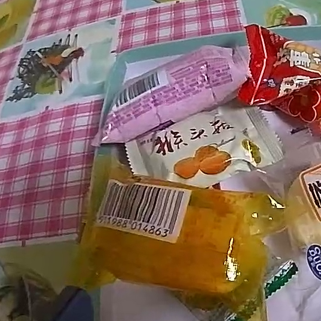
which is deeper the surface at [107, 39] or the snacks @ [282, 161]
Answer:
The surface at [107, 39].
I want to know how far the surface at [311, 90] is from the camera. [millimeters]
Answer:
217 mm.
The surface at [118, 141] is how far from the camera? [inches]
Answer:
9 in.
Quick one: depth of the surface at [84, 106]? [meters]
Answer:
0.32 m.
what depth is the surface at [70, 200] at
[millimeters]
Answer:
270 mm.
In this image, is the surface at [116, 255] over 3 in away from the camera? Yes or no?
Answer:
Yes.
